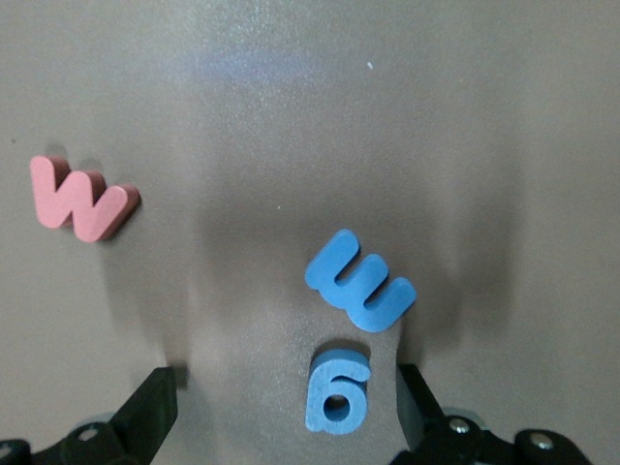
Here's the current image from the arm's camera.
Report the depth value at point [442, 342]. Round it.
Approximately 14 centimeters
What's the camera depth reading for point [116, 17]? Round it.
Approximately 13 centimeters
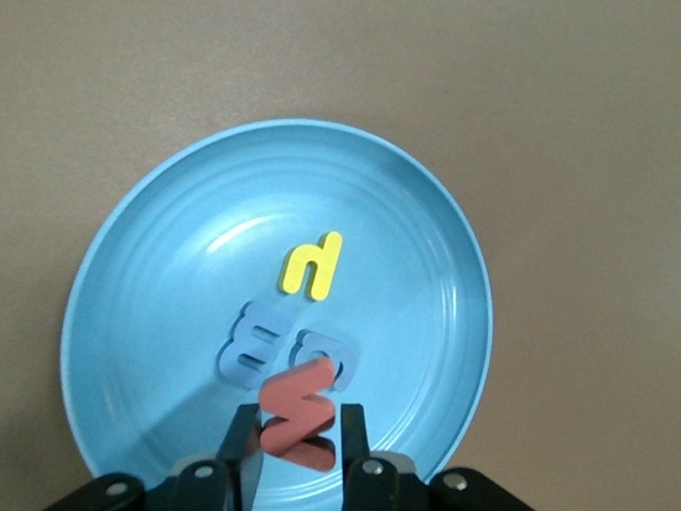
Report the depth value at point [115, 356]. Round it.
Approximately 20 centimeters
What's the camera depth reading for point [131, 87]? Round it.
Approximately 20 centimeters
